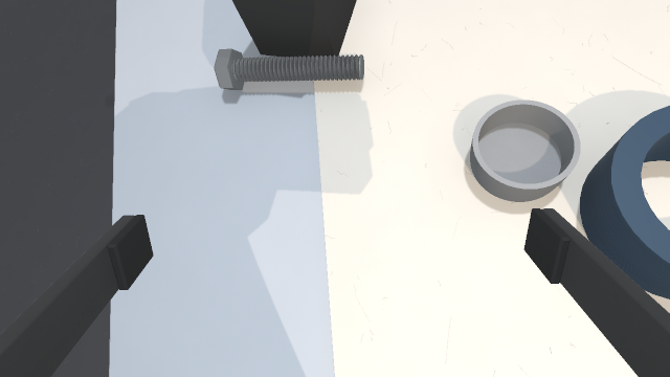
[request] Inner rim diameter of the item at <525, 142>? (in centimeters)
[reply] roughly 5.7cm
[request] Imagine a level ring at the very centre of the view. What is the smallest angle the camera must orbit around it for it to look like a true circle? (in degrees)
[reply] roughly 24°
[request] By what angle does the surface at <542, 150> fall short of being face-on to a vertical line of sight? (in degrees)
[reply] roughly 0°
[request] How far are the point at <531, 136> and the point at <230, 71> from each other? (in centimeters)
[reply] roughly 23.4cm
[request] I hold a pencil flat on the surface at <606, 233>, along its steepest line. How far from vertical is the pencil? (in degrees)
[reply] roughly 0°
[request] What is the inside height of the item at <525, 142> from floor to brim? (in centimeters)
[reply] roughly 2.2cm
